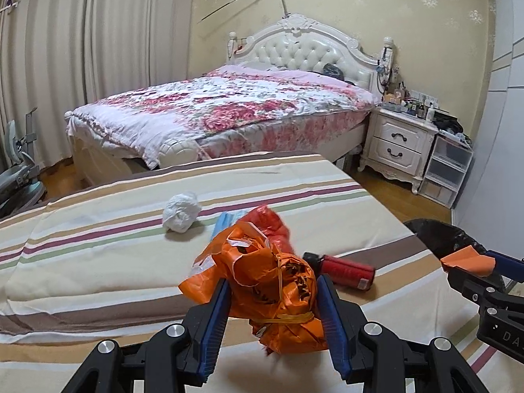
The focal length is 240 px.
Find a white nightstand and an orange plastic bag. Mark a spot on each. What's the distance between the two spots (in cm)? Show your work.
White nightstand: at (398, 144), depth ~ 157.2 cm
Orange plastic bag: at (273, 285), depth ~ 11.0 cm
Offset across the image ~ 112.4 cm
Depth offset = 157.2 - 11.0 = 146.2 cm
Total distance = sqrt(offset across the image**2 + depth offset**2) = sqrt(112.4**2 + 146.2**2) = 184.4 cm
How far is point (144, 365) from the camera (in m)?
0.061
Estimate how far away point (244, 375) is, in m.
0.152
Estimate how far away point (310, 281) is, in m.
0.113
